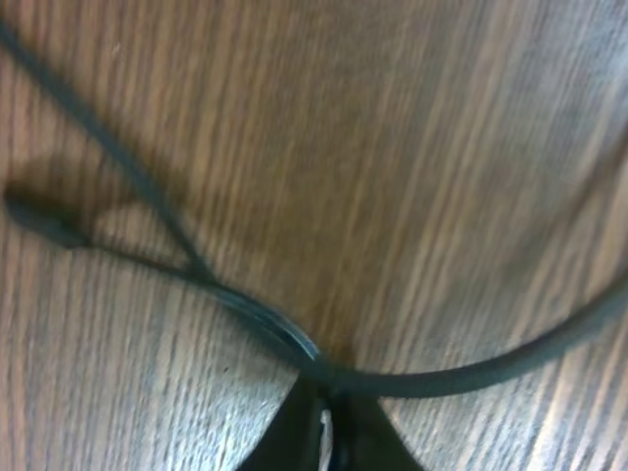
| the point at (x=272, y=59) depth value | 8 centimetres. |
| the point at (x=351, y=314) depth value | 9 centimetres. |
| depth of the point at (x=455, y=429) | 9 centimetres. |
